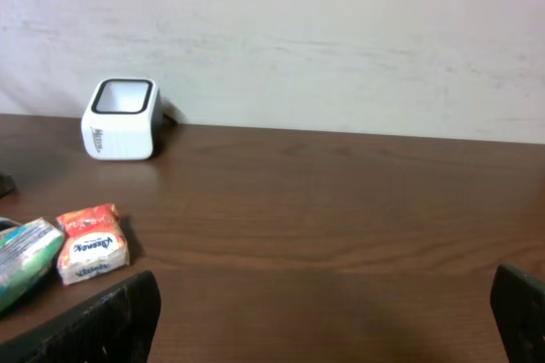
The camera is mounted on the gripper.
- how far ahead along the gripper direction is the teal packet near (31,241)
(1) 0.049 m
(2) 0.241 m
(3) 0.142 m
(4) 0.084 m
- (3)
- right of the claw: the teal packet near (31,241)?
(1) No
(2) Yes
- (1)
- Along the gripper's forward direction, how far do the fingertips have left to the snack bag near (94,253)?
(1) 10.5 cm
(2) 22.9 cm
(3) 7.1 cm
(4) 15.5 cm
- (4)
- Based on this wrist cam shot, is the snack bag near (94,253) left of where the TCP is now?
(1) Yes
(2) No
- (1)
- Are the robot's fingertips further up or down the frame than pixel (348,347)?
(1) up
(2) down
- (1)
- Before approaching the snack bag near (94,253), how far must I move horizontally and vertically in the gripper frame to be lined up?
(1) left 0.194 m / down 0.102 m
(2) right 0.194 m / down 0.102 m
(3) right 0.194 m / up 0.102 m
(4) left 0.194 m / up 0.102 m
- (1)
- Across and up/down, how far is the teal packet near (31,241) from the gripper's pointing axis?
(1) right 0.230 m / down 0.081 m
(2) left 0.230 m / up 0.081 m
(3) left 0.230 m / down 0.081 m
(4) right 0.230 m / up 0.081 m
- (3)
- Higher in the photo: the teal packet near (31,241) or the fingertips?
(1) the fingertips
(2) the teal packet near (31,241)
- (2)
